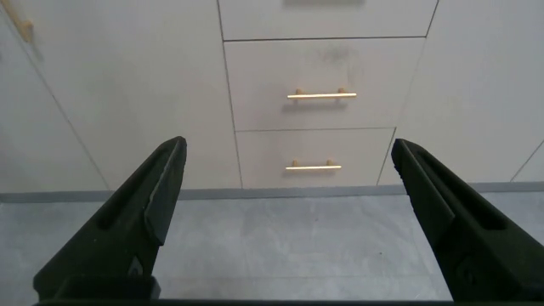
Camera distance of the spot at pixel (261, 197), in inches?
Approx. 36.0 in.
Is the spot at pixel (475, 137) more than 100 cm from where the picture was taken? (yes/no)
No.
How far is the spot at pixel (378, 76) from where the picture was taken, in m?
Approx. 0.596 m.
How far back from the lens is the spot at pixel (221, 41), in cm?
Approx. 53.5 cm.
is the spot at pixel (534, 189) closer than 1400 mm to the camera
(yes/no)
Yes.
